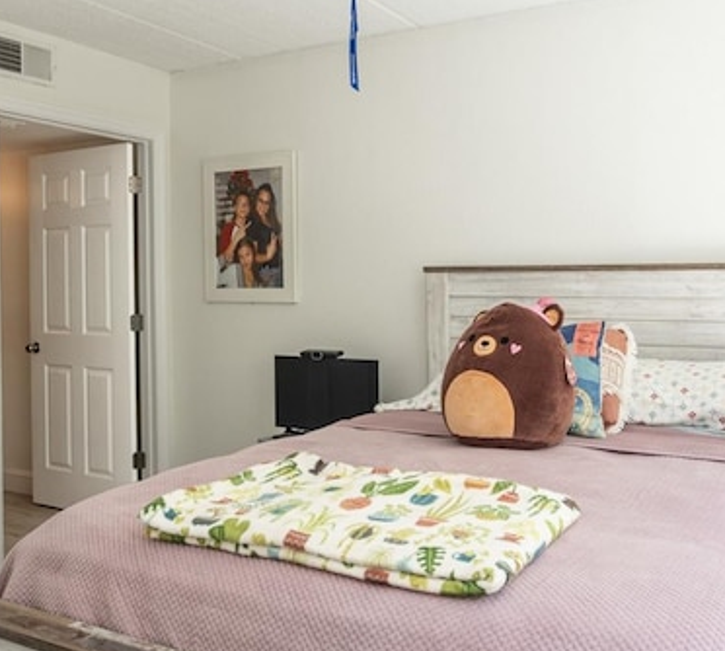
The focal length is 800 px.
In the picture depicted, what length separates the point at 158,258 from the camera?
14.0 feet

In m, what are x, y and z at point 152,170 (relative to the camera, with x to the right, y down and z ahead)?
(-1.07, -0.80, 4.20)

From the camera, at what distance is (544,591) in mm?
1266

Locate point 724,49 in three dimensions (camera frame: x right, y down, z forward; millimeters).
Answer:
(1292, -986, 2688)

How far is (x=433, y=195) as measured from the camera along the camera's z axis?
3.41 m

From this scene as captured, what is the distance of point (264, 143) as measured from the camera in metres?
3.93

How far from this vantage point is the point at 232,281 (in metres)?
4.07

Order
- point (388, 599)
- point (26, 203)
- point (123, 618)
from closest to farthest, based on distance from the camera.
point (388, 599) < point (123, 618) < point (26, 203)

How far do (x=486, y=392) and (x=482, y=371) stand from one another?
0.07m

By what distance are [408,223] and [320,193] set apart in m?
0.50

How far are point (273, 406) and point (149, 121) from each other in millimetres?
1582

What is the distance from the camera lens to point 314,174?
12.3 ft

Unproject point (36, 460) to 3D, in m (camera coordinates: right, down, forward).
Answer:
(-1.83, 0.76, 4.78)

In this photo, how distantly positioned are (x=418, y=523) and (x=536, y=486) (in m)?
0.49

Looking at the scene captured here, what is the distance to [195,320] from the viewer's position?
4.25 m

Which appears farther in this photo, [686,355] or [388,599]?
[686,355]

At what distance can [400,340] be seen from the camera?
354cm

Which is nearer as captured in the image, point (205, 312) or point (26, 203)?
point (205, 312)

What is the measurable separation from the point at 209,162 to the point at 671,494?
3.04 metres

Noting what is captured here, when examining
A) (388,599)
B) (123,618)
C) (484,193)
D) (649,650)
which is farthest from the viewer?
(484,193)

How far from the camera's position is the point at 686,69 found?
2764 millimetres

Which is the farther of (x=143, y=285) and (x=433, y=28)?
(x=143, y=285)

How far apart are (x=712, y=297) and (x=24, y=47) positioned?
299 centimetres
